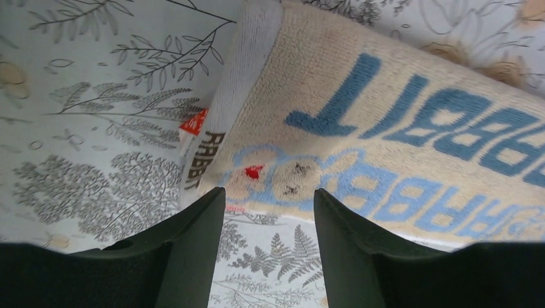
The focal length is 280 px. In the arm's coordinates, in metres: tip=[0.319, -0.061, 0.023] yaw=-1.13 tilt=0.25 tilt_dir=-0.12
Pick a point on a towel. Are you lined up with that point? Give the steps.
Towel: pixel (349, 115)
Where the gripper would land: (266, 178)
Gap right in the picture: about 0.037 m
Gap up in the picture: about 0.045 m
Picture right, in the arm's axes = (cos(yaw), sin(yaw)) = (cos(-1.13), sin(-1.13)) = (0.427, -0.904)
Picture up, in the arm's axes = (-sin(yaw), cos(yaw)) = (0.904, 0.427)
Move = gap right * picture right + gap up * picture up = 0.037 * (0.427, -0.904) + 0.045 * (0.904, 0.427) = (0.056, -0.014) m
Target = tip + move = (0.319, -0.061) + (0.056, -0.014) = (0.375, -0.075) m
Distance to move = sqrt(0.056^2 + (-0.014)^2) = 0.058 m
Lined up (within 0.02 m)? 0.058 >= 0.02, so no
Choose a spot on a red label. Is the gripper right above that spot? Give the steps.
Red label: pixel (191, 126)
Where the gripper would land: (266, 178)
Gap right in the picture: about -0.036 m
Gap up in the picture: about 0.035 m
Picture right, in the arm's axes = (cos(yaw), sin(yaw)) = (cos(-1.13), sin(-1.13)) = (0.427, -0.904)
Picture up, in the arm's axes = (-sin(yaw), cos(yaw)) = (0.904, 0.427)
Move = gap right * picture right + gap up * picture up = -0.036 * (0.427, -0.904) + 0.035 * (0.904, 0.427) = (0.016, 0.047) m
Target = tip + move = (0.319, -0.061) + (0.016, 0.047) = (0.335, -0.014) m
Distance to move = sqrt(0.016^2 + 0.047^2) = 0.050 m
Lined up (within 0.02 m)? 0.050 >= 0.02, so no
